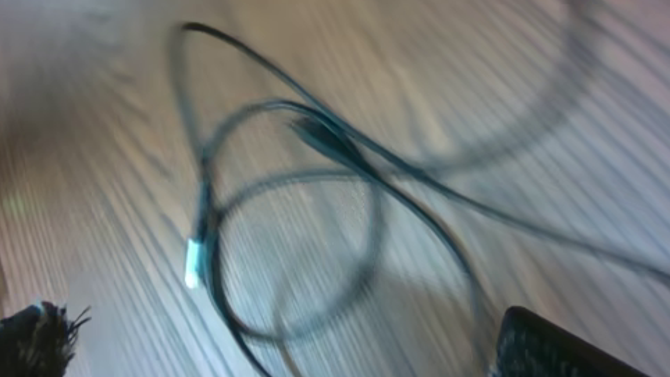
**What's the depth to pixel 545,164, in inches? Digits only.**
8.8

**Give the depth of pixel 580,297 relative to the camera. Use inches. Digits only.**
8.5

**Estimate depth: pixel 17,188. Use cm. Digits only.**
34.7

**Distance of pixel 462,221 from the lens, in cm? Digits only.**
23.5

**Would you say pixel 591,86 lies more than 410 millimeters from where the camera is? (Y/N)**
N.

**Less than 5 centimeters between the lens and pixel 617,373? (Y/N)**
N.

